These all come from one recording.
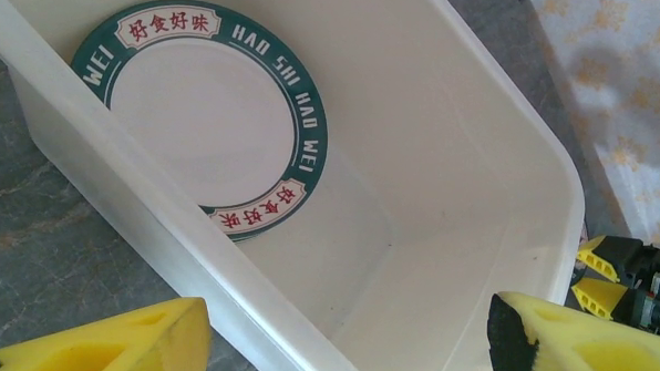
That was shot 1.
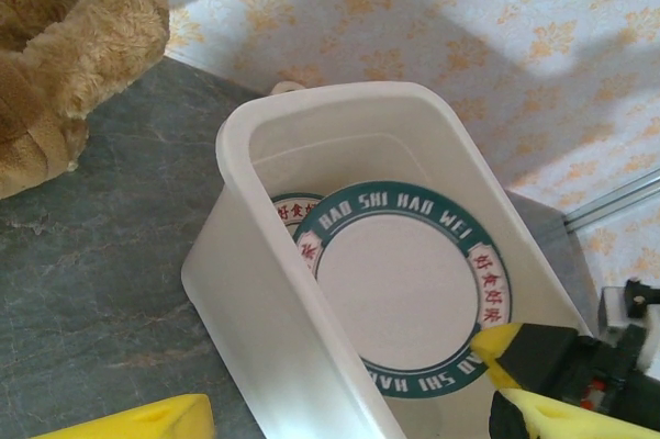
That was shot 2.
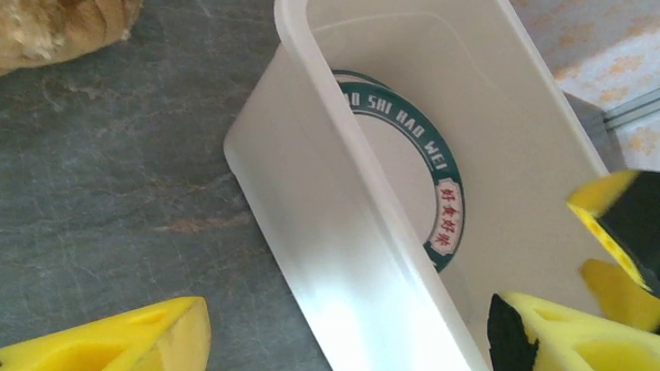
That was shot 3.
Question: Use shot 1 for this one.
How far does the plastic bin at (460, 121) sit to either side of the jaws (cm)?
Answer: 8 right

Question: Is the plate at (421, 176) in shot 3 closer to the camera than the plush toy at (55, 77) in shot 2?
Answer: no

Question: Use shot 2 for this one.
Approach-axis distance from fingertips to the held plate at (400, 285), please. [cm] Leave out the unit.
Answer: 23

